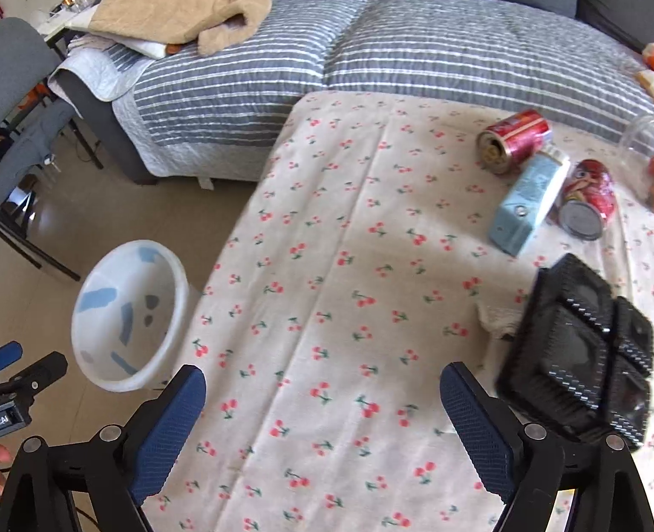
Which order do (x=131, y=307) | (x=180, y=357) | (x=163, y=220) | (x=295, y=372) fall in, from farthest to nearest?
1. (x=163, y=220)
2. (x=131, y=307)
3. (x=180, y=357)
4. (x=295, y=372)

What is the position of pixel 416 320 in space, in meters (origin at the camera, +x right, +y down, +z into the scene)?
(0.069, 0.042, 0.229)

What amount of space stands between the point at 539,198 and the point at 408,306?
0.142 meters

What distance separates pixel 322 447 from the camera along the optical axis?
19.3cm

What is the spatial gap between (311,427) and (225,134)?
0.543 metres

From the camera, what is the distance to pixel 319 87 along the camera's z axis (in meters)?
0.413

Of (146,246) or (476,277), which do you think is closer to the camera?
(476,277)

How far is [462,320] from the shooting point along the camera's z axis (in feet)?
0.731

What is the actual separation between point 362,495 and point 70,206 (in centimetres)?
143.6

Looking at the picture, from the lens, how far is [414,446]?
18.4 cm

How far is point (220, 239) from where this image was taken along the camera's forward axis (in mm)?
714

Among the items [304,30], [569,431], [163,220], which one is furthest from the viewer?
[163,220]

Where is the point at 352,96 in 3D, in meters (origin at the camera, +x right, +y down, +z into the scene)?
(0.035, -0.231, 0.381)

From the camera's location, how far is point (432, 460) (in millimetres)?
176

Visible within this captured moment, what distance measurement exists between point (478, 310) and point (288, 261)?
0.166 m

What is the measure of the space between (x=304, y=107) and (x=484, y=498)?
1.528 ft

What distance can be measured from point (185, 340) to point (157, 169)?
648mm

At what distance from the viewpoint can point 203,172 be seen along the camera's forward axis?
683mm

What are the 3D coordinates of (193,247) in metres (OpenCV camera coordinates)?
(-0.327, -0.047, 0.719)

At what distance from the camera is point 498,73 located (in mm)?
318

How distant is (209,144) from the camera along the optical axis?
591 millimetres

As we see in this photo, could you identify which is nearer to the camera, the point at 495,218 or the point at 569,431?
the point at 569,431

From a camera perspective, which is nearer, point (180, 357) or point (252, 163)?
point (180, 357)
